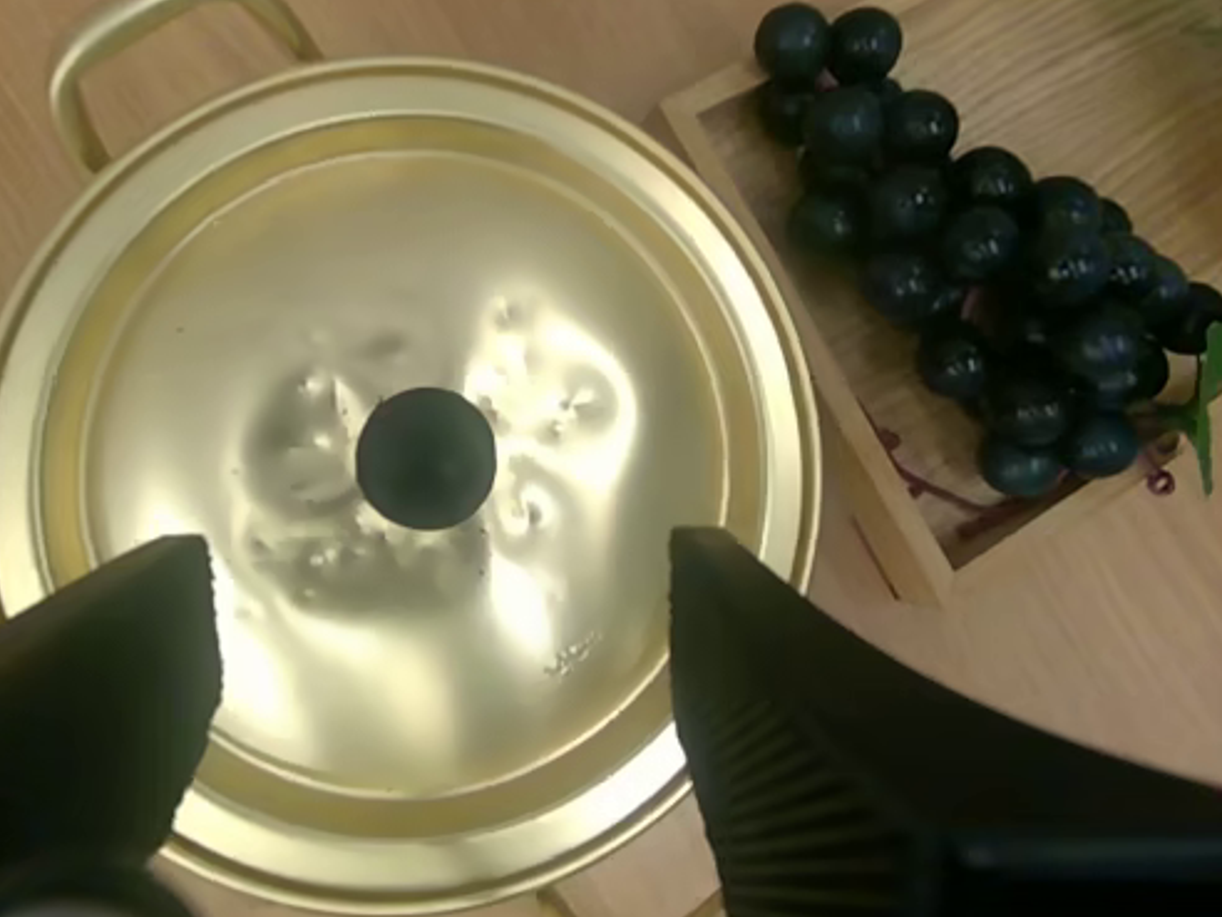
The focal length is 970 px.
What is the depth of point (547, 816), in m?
0.192
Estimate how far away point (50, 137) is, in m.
0.263
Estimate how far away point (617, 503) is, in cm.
20.2
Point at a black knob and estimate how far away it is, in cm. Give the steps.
Position in the image: (423, 456)
Opposite edges: (424, 386), (424, 530)
Span in the image = 530 - 386 = 144 px
Physical span: about 2.5 cm
Depth = focal length * physical span / span in the image = 970 * 2.5 / 144 = 16.8 cm
